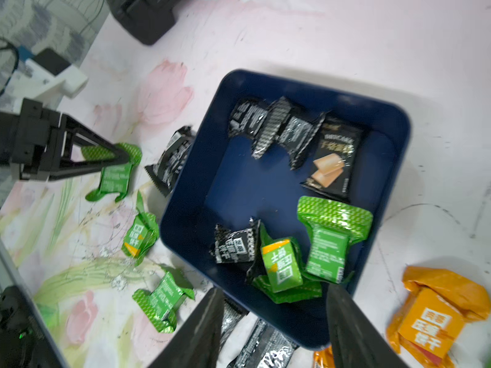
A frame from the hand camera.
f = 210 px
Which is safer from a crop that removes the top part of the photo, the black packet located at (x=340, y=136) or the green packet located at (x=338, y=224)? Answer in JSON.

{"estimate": "the green packet"}

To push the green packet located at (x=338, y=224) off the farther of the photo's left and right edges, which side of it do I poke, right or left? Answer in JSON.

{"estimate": "right"}

